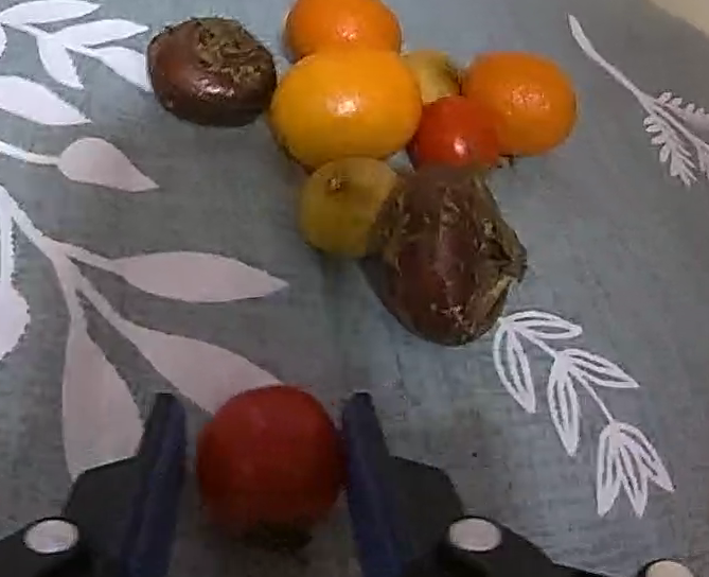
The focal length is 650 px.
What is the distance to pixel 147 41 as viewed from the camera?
0.690ft

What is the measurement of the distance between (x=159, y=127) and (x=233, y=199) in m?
0.04

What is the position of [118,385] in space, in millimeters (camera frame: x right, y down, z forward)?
(-50, 21, 132)

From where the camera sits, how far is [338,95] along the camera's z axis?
6.80 inches

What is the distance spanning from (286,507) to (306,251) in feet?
0.26

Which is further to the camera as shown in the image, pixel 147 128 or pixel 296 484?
pixel 147 128

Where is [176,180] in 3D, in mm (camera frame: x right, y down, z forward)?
(-49, -30, 174)

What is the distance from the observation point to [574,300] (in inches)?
7.23

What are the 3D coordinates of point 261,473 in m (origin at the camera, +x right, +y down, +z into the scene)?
(-0.015, 0.032, 0.108)

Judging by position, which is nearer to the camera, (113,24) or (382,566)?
(382,566)

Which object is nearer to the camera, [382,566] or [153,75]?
[382,566]

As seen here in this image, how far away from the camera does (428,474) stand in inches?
3.87

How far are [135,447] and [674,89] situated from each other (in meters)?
0.30

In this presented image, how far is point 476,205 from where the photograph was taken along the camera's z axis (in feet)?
0.49

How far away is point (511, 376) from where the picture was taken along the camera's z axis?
0.16 meters

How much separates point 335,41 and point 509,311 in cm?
9.8

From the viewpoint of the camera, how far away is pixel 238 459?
109mm

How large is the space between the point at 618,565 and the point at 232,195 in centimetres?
13.9

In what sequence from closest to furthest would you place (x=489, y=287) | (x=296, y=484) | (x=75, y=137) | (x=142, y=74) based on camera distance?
1. (x=296, y=484)
2. (x=489, y=287)
3. (x=75, y=137)
4. (x=142, y=74)

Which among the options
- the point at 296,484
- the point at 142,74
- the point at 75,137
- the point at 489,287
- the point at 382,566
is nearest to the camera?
the point at 382,566

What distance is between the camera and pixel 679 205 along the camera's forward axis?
0.23m

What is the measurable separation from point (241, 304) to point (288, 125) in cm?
5.4

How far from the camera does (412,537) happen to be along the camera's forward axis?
0.276ft
